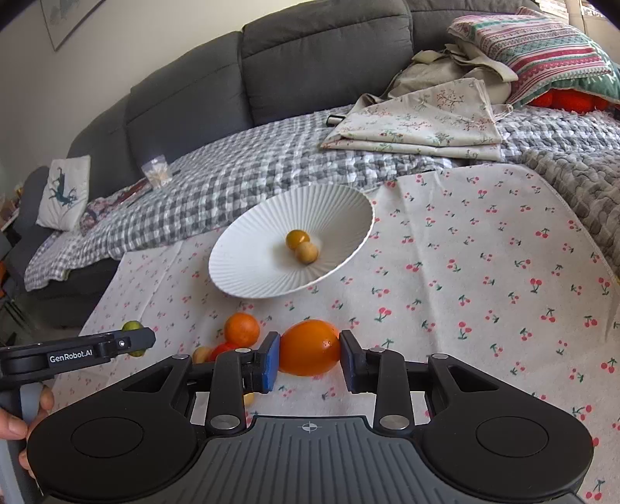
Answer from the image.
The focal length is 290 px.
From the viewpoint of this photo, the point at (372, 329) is 0.256 meters away.
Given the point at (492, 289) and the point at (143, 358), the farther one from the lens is the point at (143, 358).
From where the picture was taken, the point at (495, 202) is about 0.303 meters away.
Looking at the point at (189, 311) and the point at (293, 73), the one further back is the point at (293, 73).
